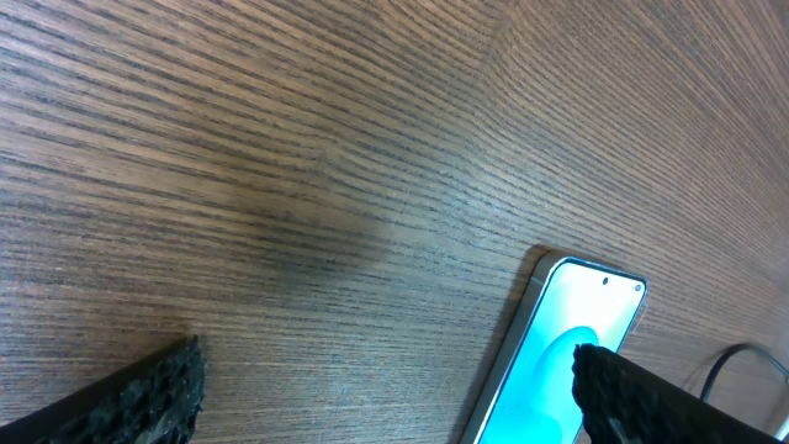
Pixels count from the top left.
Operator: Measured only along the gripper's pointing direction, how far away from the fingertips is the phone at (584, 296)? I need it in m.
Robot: 0.057 m
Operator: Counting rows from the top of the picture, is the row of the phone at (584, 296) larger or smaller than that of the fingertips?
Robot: smaller
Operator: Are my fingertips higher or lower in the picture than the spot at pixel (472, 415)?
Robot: higher
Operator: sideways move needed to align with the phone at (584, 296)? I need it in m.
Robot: right by 0.075 m
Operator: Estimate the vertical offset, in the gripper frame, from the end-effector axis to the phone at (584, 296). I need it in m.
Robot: down by 0.022 m
